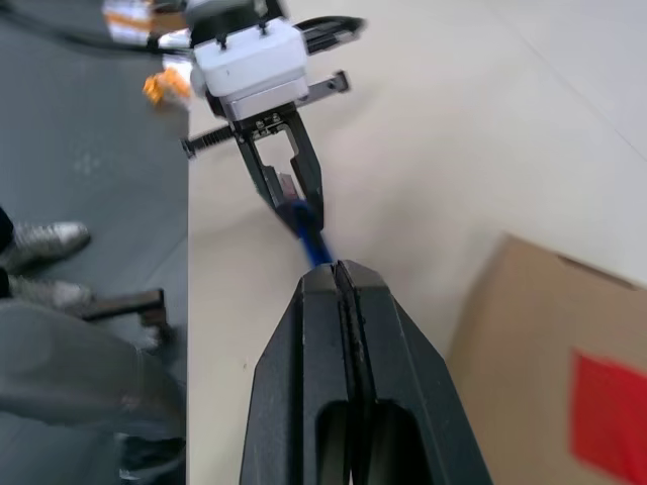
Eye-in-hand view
How far back from the lens is pixel (204, 67)? Approximately 0.163 meters.
Who is nearer to the camera, pixel (612, 395) or pixel (101, 403)? Pixel (612, 395).
Tell me how far into the scene pixel (211, 64) sits, measured from the camera. Approximately 0.163 meters.
What's the depth to pixel (607, 446)? Approximately 0.141 meters.
Please give distance of pixel (612, 395) from pixel (211, 64). Approximately 0.206 meters.
Relative to the camera, is pixel (440, 284) farther off than pixel (283, 381)? Yep.
